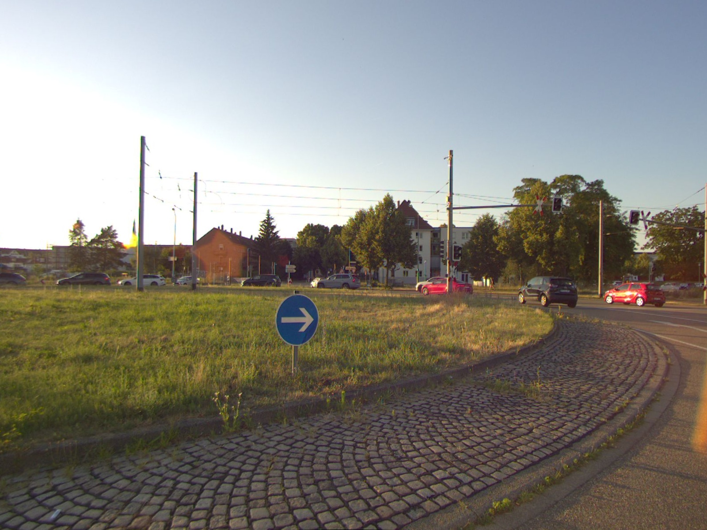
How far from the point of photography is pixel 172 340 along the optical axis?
22.4 feet

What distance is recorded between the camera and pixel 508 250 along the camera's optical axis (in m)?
48.8

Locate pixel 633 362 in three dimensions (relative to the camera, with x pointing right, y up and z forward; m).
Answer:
(4.55, -1.52, 7.13)

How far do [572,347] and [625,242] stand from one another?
5993cm

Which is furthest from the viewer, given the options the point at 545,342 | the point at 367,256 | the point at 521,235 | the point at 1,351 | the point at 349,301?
the point at 367,256

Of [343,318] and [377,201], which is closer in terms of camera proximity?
[343,318]

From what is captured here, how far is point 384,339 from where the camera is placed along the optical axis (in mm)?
7529

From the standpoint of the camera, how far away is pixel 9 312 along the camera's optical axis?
978 centimetres

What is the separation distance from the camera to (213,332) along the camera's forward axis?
7384 mm

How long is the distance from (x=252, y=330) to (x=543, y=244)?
4232cm

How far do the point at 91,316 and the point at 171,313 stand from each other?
159 cm

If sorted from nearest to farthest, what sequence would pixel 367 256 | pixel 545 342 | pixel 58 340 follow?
pixel 58 340 < pixel 545 342 < pixel 367 256

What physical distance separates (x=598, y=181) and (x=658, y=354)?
50303 millimetres

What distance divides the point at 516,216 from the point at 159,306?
41887 millimetres

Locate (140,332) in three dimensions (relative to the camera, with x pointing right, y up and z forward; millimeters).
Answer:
(-3649, -1111, 7375)

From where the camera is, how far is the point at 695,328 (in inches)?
515

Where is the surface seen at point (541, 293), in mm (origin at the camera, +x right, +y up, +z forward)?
(10066, -1459, 23389)

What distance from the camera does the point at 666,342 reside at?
32.2 feet

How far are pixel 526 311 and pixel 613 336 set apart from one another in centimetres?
434

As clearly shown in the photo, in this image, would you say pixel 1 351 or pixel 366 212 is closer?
pixel 1 351

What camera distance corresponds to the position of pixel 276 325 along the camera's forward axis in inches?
200

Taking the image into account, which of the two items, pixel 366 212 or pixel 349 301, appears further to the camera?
pixel 366 212

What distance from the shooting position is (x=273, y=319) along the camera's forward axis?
16.6 feet
